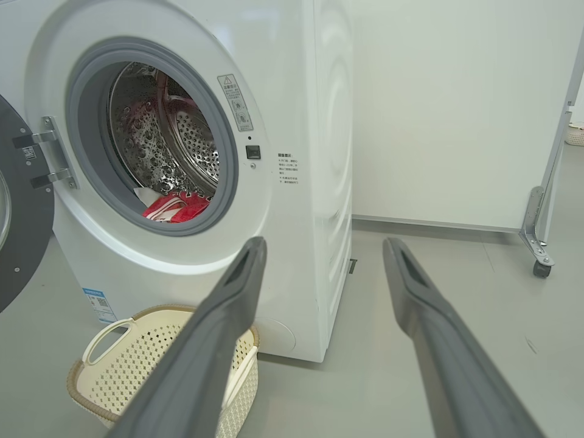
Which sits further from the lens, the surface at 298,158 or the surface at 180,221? The surface at 180,221.
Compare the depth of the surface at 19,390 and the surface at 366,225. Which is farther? The surface at 366,225.
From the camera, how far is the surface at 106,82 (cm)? 52.9 cm.
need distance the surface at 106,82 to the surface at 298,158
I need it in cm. 36.7 cm.
